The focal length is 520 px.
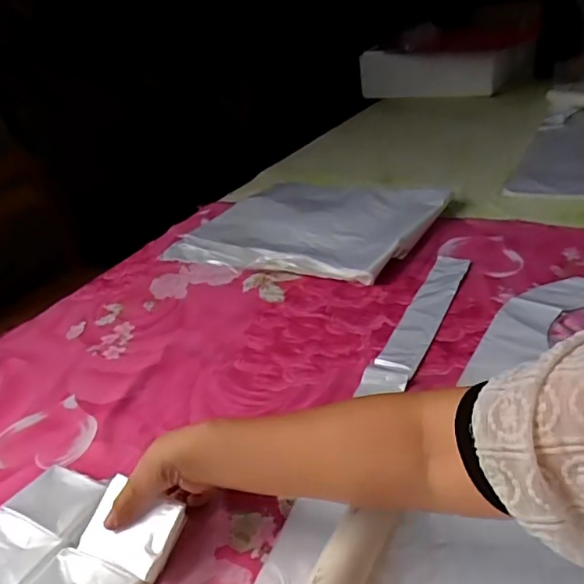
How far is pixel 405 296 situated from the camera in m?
0.75

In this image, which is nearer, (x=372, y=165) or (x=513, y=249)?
(x=513, y=249)

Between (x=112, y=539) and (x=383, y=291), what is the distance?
48.6 cm

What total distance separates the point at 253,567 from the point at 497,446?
268mm

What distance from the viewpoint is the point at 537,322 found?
662 millimetres

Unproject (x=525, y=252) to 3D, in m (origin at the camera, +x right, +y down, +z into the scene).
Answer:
(0.358, -0.061, 0.788)

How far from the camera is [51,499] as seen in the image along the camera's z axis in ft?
1.66

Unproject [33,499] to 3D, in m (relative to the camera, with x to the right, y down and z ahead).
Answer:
(-0.252, 0.203, 0.506)

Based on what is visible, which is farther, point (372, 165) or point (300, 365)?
point (372, 165)

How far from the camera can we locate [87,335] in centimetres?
78.6

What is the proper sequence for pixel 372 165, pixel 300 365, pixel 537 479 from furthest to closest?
pixel 372 165 > pixel 300 365 > pixel 537 479

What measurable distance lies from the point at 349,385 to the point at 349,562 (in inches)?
9.40

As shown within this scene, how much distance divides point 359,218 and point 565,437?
69.7 centimetres

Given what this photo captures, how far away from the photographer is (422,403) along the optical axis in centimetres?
34.3

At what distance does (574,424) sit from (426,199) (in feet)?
2.40

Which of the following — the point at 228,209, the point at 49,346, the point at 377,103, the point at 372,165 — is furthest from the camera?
the point at 377,103

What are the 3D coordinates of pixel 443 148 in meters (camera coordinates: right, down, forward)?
(0.456, -0.432, 1.551)

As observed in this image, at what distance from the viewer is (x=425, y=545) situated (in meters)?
0.43

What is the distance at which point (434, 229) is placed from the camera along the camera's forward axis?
0.88 meters

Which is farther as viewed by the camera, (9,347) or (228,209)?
(228,209)

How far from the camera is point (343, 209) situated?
0.97 metres

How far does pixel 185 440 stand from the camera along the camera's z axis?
1.382 feet

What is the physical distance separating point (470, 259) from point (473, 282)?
5.8 cm
